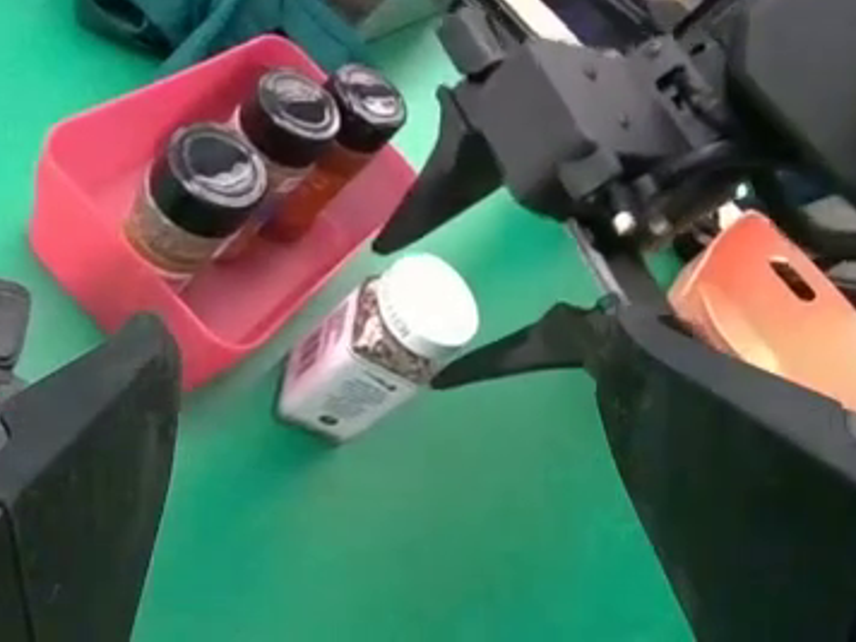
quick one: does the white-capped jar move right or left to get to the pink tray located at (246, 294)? Left
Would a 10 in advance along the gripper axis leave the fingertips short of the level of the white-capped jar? No
